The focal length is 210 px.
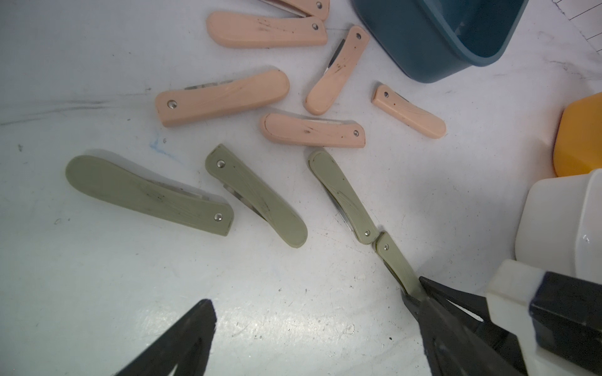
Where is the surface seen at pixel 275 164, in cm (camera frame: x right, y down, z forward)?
(-3.1, -1.9, 18.1)

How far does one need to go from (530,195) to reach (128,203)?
0.479 metres

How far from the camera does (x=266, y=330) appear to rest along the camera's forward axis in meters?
0.175

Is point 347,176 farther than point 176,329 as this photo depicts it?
Yes

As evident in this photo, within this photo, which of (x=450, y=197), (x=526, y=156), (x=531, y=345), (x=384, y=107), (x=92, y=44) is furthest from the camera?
(x=526, y=156)

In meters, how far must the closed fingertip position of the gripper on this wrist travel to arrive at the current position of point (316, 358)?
0.134

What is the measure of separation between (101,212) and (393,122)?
257 millimetres

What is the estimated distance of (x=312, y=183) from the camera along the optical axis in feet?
0.634

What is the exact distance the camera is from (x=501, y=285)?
0.126 metres

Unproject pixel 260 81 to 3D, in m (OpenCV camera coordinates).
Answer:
(-0.040, -0.080, 0.167)

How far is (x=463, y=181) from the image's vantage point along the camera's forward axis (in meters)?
0.267

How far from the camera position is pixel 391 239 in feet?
0.713

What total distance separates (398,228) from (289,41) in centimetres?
19.8

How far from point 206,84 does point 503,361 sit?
206 mm

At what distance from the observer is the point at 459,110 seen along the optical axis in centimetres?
26.7

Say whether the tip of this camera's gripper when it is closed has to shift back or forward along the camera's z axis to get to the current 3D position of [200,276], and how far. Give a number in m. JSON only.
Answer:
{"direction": "forward", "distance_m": 0.063}

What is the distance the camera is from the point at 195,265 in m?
0.157

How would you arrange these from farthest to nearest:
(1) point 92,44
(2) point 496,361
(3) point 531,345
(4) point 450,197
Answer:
1. (4) point 450,197
2. (1) point 92,44
3. (3) point 531,345
4. (2) point 496,361

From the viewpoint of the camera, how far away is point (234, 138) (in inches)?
6.63

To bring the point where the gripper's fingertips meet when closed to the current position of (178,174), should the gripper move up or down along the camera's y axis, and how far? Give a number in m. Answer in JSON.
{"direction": "up", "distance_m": 0.060}

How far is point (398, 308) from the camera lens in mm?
227

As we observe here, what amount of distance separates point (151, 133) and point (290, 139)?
99 mm

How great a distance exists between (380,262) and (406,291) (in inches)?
1.61

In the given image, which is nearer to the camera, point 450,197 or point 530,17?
point 450,197

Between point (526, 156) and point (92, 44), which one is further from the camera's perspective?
point (526, 156)

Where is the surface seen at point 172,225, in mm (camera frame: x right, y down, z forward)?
(-100, 25, 152)

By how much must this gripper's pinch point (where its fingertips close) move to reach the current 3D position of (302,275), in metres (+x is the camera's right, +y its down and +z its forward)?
(-0.008, 0.022, 0.093)
